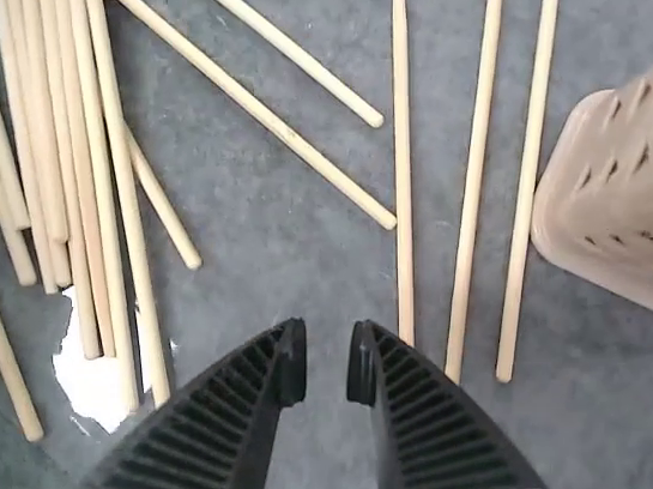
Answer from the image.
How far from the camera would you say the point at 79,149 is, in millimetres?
196 millimetres
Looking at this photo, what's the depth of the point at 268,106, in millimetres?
211 millimetres
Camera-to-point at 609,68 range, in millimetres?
212 millimetres
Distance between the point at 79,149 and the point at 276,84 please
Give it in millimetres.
76 millimetres
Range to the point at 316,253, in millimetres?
209 millimetres
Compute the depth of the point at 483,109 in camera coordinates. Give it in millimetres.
210 millimetres
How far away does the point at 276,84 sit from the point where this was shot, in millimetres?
211 millimetres
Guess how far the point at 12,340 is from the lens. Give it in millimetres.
205 millimetres
